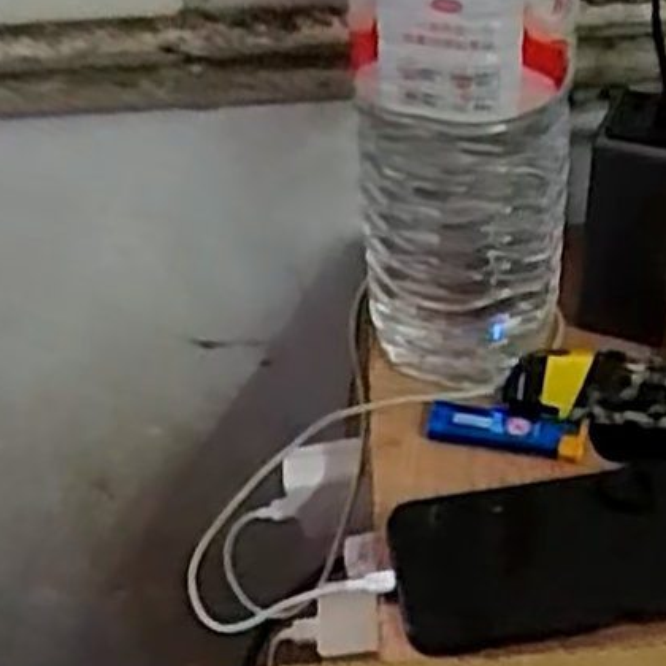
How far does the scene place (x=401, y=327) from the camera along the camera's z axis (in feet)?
2.15

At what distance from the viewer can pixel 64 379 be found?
86.1 cm

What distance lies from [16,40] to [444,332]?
0.893 ft

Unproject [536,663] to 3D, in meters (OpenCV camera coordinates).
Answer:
(0.081, 0.131, 0.470)

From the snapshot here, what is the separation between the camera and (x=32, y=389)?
86.7 centimetres

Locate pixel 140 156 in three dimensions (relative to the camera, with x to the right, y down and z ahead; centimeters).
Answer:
(-11.3, -10.3, 72.3)

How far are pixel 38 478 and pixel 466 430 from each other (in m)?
0.45

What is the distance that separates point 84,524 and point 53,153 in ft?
1.26

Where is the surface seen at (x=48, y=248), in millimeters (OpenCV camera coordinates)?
(-180, -53, 781)

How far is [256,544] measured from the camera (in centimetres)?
72.7

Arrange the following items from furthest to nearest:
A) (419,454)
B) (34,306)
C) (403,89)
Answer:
(34,306) → (419,454) → (403,89)

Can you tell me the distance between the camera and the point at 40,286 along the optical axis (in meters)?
0.81

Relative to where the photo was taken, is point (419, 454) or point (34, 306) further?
point (34, 306)

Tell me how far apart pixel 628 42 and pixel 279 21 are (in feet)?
0.63

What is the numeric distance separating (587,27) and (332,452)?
0.28 metres

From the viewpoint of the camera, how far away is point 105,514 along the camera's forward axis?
0.99m

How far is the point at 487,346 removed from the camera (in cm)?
63.9

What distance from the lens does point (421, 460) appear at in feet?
2.05

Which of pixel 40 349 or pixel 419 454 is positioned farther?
pixel 40 349

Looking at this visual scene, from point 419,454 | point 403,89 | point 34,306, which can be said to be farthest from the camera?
point 34,306

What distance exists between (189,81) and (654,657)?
0.39m

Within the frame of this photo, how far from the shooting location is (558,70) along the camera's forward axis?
1.752 ft
